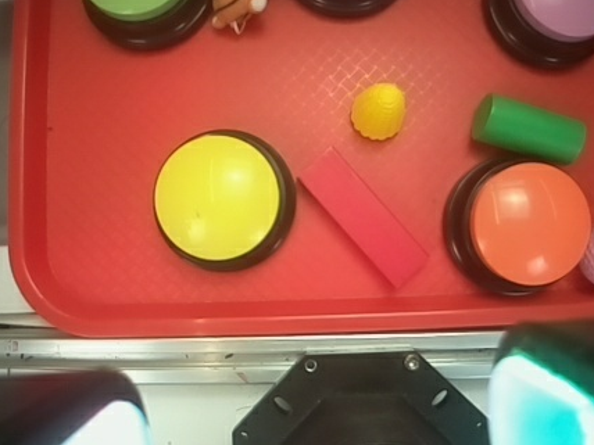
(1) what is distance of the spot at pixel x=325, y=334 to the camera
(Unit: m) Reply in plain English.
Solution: About 0.277 m from the camera.
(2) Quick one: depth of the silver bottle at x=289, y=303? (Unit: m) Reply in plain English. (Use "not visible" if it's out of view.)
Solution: not visible
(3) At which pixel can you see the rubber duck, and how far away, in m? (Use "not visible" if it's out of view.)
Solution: not visible
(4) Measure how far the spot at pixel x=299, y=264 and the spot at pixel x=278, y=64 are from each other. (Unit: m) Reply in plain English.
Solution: That's roughly 0.129 m.
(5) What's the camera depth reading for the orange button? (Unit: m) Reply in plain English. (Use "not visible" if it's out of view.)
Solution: Somewhere near 0.250 m.
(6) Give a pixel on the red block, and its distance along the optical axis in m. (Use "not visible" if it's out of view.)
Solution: x=365, y=215, 0.276 m
